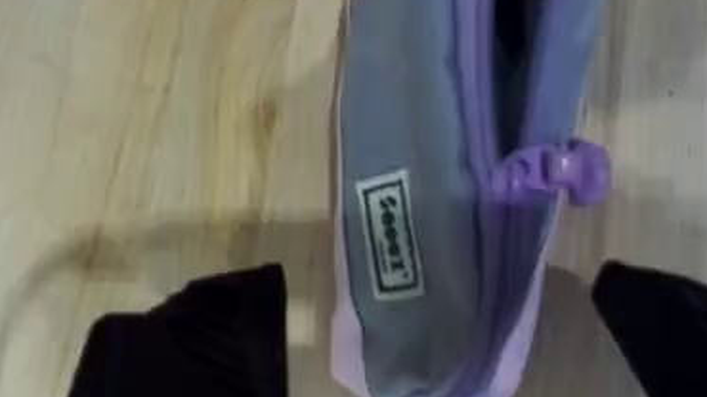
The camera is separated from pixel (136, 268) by 27 cm.
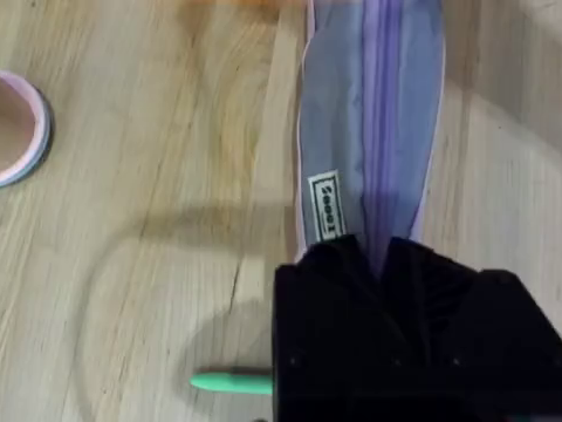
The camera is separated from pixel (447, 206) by 28 cm.
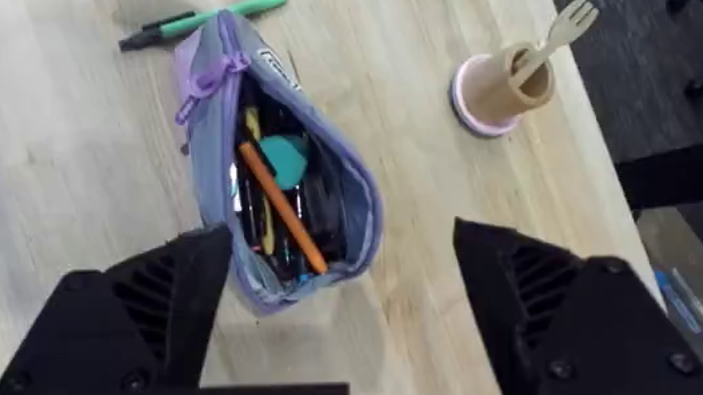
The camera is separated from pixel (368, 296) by 42 cm.
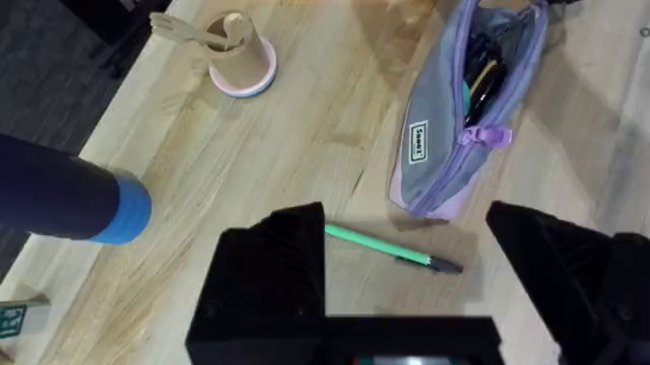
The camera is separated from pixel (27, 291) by 40 cm.
